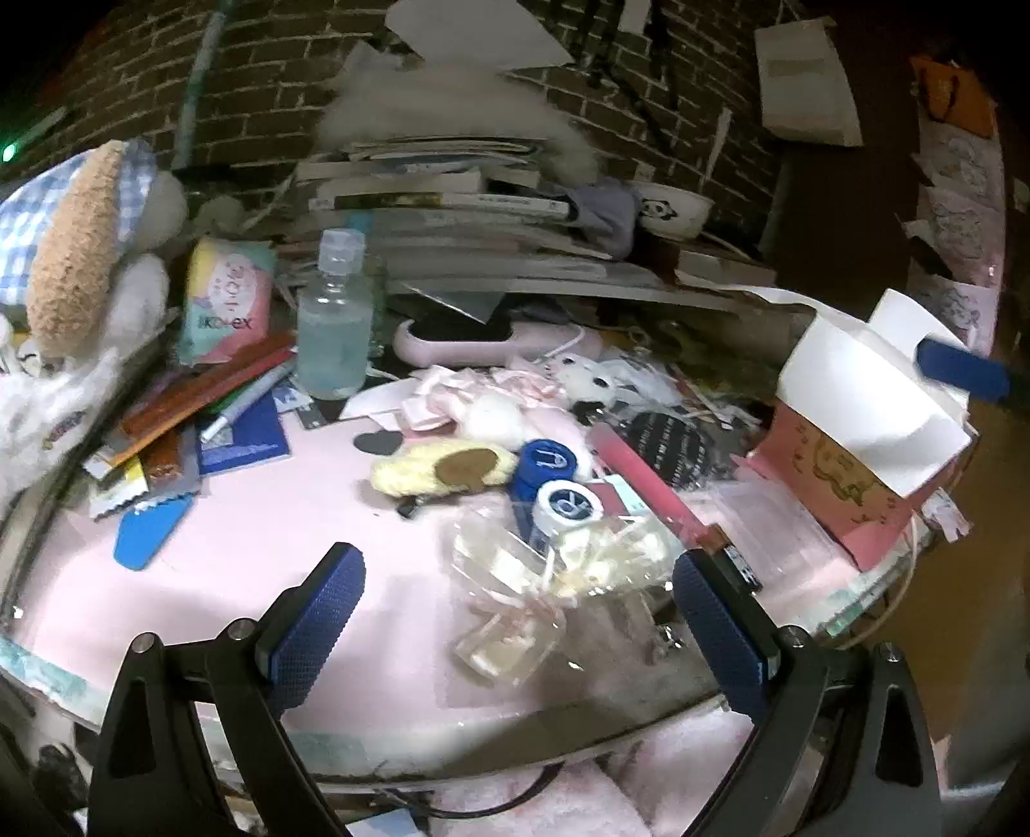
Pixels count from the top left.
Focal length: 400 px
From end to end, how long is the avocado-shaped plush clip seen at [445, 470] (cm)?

I'd guess 6.9 cm.

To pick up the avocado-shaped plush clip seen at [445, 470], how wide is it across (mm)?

The avocado-shaped plush clip seen at [445, 470]: about 25 mm.

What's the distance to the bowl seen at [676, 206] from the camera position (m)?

The camera is 0.365 m from the bowl seen at [676, 206].

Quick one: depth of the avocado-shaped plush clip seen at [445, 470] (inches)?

Roughly 6.6 in from the viewpoint.

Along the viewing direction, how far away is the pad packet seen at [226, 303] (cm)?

It's about 20.9 cm away.

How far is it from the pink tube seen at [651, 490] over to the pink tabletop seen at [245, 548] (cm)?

Roughly 20.7 cm in a straight line.

